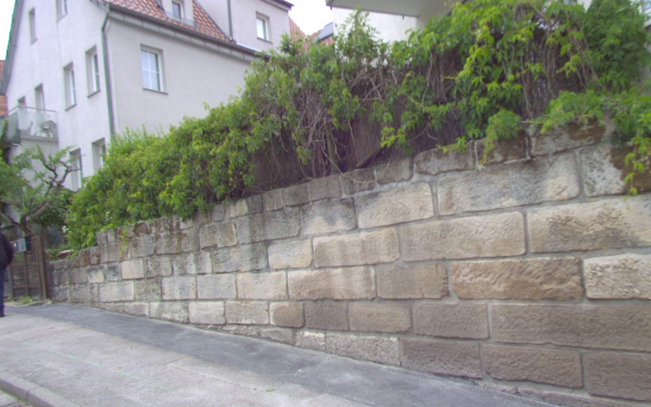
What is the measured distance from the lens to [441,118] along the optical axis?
395cm

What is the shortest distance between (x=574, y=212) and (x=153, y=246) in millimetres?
5969

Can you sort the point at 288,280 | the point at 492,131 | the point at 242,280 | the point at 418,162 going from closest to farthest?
the point at 492,131
the point at 418,162
the point at 288,280
the point at 242,280

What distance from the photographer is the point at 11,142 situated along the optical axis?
56.5 feet

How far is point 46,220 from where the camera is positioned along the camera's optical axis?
1448 cm

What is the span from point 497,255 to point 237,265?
343 centimetres

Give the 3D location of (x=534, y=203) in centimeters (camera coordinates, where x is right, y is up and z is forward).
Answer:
(147, 0, 331)

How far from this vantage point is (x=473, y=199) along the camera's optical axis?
3673 mm

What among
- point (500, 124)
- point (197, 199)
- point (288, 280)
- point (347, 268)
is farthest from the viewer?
point (197, 199)

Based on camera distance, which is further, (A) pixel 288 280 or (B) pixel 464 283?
(A) pixel 288 280

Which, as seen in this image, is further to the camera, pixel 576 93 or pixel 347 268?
pixel 347 268

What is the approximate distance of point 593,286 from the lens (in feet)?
9.75

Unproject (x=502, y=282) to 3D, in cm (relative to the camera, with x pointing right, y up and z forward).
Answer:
(132, -57, 348)

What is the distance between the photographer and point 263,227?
5.63 metres

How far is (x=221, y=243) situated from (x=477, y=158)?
364 centimetres

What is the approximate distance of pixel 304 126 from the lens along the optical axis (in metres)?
5.42

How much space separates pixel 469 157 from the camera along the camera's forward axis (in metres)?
3.69

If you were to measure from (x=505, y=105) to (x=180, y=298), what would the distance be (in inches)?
198

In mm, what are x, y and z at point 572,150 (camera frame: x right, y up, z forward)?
(1640, 343, 3114)

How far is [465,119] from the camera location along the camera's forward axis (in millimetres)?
4155

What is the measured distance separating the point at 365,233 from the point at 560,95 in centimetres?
201

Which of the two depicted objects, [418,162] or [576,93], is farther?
[418,162]

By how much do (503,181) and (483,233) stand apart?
42 cm
